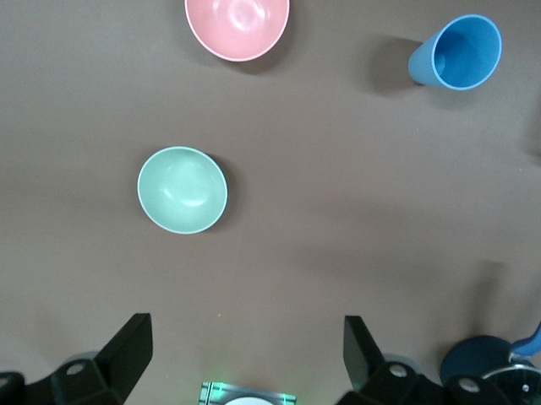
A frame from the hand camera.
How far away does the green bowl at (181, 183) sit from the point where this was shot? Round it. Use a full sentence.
In camera coordinates, the green bowl at (181, 183) has a depth of 21 in.

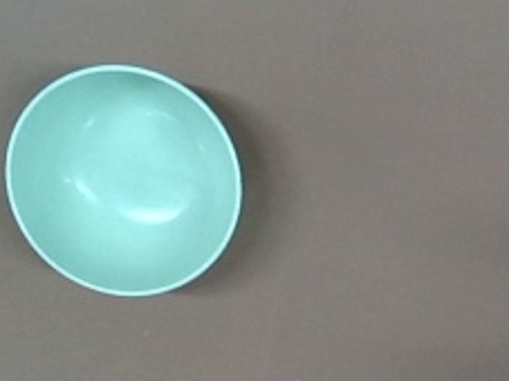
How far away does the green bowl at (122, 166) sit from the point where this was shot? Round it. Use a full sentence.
In camera coordinates, the green bowl at (122, 166) has a depth of 21 in.

